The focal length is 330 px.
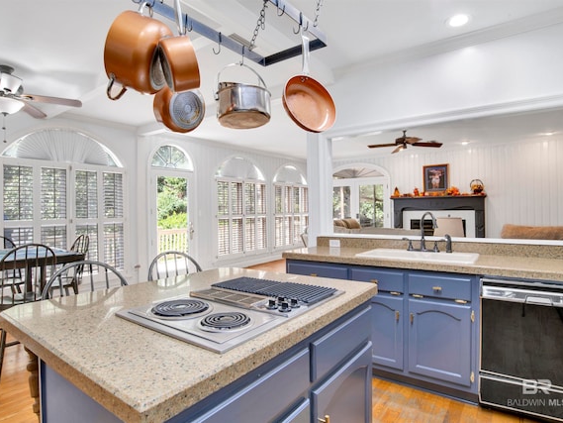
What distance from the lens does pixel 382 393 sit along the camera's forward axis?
223 cm

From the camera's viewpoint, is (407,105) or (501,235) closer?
(407,105)

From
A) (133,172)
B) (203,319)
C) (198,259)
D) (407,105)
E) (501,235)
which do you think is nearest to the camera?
(203,319)

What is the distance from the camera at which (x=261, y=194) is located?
741 cm

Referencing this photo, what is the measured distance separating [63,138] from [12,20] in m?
2.29

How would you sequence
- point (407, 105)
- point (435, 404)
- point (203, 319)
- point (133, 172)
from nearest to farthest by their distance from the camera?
1. point (203, 319)
2. point (435, 404)
3. point (407, 105)
4. point (133, 172)

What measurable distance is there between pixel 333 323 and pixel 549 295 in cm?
135

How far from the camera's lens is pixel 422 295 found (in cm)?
216

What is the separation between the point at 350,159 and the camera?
6311 mm

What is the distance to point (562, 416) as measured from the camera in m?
1.82

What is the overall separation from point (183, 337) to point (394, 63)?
280cm

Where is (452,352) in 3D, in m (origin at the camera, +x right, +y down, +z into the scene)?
(1.06, 0.87, 2.09)

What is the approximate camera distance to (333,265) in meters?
2.49

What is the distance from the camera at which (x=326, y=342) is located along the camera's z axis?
3.70 feet

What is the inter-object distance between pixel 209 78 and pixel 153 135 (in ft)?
7.56

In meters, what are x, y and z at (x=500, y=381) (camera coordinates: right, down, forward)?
(1.27, 0.99, 1.96)

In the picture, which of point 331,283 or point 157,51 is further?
point 331,283

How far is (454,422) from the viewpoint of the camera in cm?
191

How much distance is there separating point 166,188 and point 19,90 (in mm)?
2688

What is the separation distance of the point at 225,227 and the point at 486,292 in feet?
16.8

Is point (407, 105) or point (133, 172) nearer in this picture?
point (407, 105)

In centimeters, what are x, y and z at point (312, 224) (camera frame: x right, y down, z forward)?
(29, 12, 322)

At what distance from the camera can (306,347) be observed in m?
1.04
